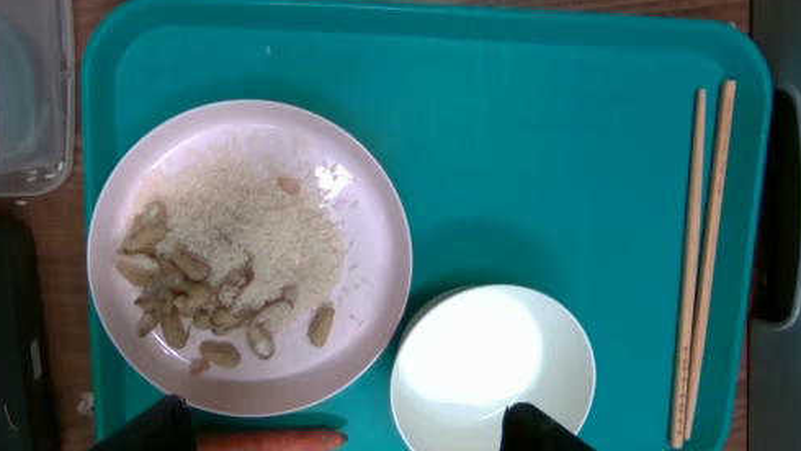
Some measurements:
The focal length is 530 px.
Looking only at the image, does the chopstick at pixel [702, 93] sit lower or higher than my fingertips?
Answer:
higher
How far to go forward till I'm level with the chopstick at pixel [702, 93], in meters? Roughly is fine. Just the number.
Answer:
0.27
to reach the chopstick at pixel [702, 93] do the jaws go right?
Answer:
yes
